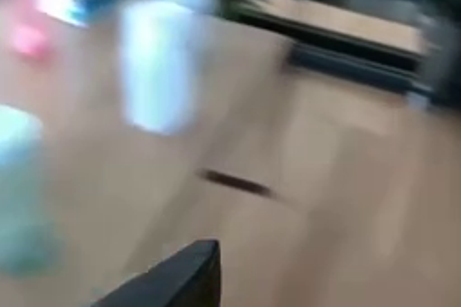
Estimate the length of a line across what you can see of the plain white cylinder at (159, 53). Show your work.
Real span ≈ 6.7 cm
Edge pixels: (159, 0), (159, 132)
Span in the image = 132 - 0 = 132 px
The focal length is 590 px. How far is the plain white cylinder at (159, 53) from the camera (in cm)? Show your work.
Depth = focal length × real span / span in the image = 590 × 6.7 / 132 = 29.9 cm
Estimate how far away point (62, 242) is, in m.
0.243
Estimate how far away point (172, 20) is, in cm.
28.3
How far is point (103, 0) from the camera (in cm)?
39.0
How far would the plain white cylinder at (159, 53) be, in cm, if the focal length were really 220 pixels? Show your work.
Depth = focal length × real span / span in the image = 220 × 6.7 / 132 = 11.2 cm
